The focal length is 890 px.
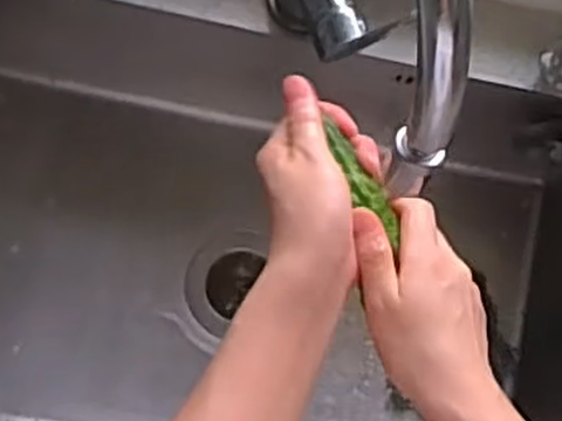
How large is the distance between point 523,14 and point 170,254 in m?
0.39

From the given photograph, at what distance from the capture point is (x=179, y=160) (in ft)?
2.83

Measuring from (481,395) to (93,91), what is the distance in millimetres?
533

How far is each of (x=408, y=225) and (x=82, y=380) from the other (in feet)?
1.43

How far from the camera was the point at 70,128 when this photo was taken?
2.843ft

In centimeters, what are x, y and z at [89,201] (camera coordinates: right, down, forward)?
(-18.2, -0.7, 86.7)

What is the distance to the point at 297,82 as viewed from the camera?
0.54 meters

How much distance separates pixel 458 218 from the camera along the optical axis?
0.93m

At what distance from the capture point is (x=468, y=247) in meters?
0.93

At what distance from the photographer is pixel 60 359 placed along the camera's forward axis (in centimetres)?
84.5

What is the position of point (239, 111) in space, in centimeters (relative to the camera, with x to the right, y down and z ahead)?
(-4.0, -9.7, 88.9)

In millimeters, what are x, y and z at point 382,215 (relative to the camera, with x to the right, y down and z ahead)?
(62, 4, 537)

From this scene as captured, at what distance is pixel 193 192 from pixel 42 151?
147 millimetres

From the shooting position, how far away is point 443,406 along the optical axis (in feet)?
1.57

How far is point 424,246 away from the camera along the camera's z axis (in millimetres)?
522

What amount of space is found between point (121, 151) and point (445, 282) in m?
0.45

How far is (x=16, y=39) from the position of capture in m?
0.85
